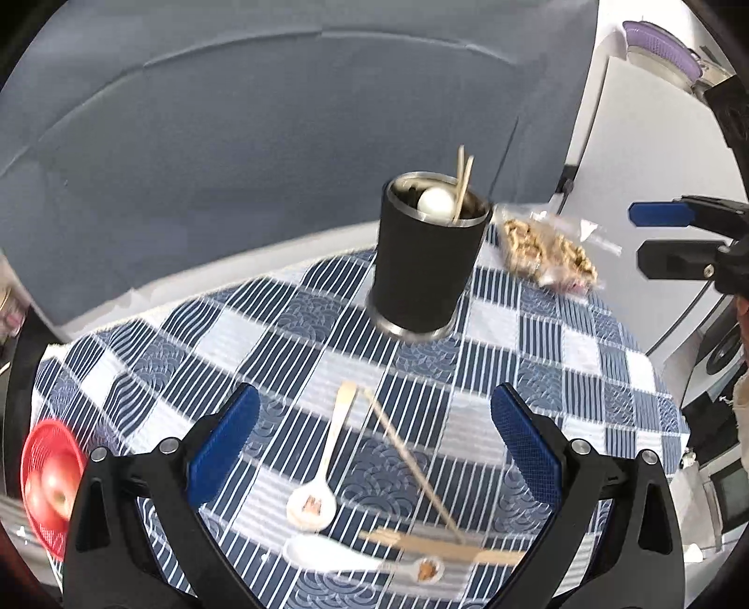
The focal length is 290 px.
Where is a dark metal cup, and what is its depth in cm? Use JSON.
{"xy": [425, 263], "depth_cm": 25.3}
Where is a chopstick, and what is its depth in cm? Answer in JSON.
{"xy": [391, 432], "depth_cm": 26.3}
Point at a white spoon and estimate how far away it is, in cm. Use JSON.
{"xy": [310, 506], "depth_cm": 20.7}
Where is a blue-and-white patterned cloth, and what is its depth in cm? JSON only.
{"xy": [295, 332], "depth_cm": 33.4}
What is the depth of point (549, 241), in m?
0.448
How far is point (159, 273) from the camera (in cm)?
35.8
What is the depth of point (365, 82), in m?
0.286
